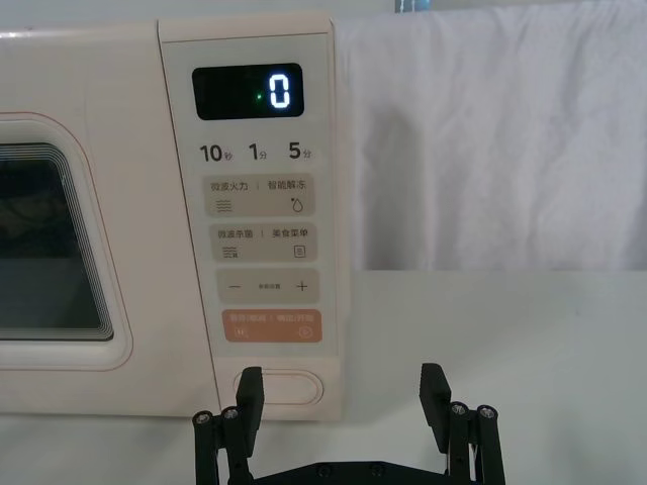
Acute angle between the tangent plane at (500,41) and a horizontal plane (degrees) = 87
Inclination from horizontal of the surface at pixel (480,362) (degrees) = 0
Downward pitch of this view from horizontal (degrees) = 23
